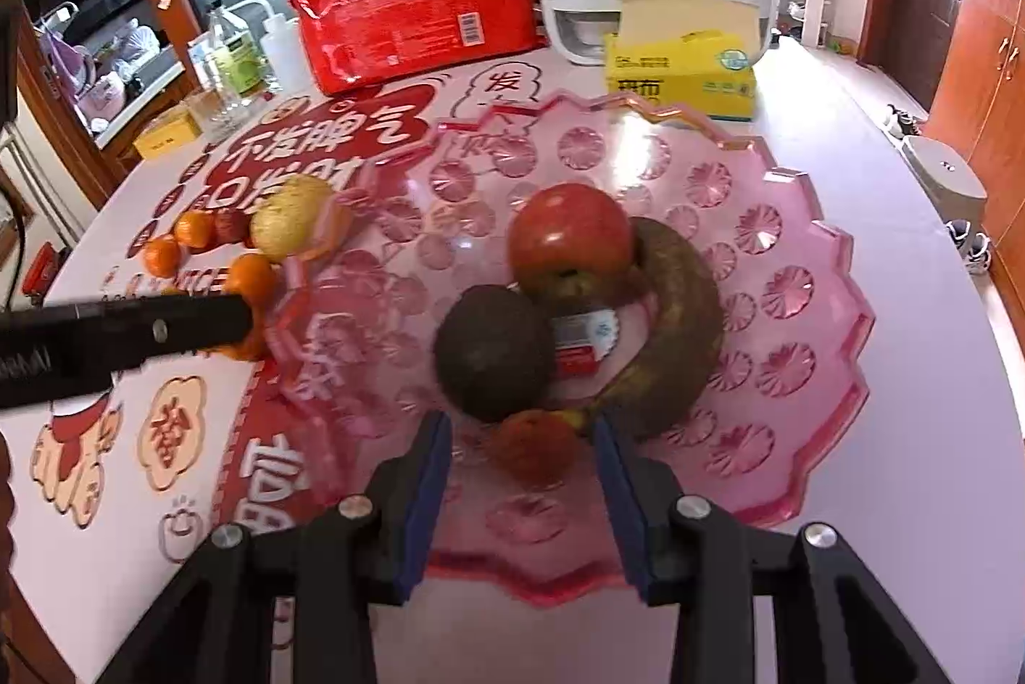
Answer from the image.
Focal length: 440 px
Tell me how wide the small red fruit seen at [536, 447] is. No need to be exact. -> Around 31 mm.
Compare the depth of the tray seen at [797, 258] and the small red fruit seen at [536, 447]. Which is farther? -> The tray.
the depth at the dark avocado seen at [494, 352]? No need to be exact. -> Around 180 mm.
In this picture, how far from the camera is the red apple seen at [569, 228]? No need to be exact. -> Around 203 mm.
